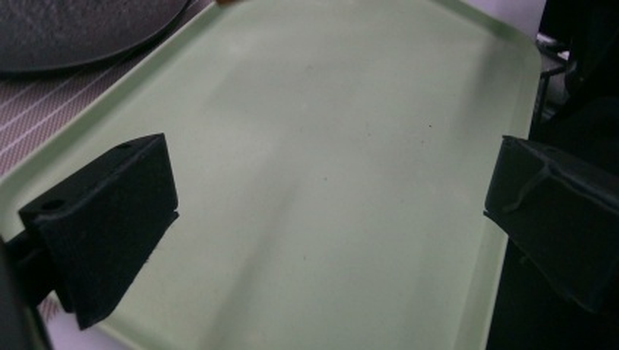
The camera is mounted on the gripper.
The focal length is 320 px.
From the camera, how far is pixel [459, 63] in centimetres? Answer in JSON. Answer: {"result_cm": 28.6}
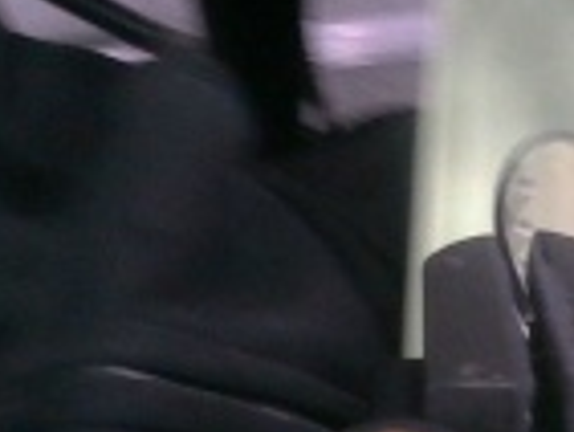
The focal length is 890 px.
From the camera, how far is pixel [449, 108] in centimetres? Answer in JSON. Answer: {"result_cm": 29.1}
